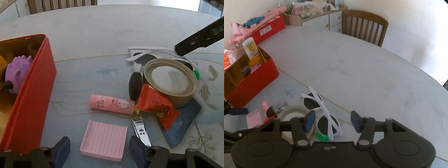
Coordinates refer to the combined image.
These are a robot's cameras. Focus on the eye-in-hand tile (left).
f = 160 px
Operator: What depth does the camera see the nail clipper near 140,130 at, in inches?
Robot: roughly 6.7in
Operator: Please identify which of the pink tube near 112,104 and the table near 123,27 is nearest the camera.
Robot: the pink tube
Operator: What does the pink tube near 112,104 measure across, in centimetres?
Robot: roughly 1.7cm
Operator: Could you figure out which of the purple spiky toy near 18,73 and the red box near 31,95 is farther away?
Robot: the purple spiky toy
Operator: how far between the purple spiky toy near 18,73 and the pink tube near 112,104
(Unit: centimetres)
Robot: roughly 11.7cm
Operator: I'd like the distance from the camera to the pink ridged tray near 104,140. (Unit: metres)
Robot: roughly 0.164m
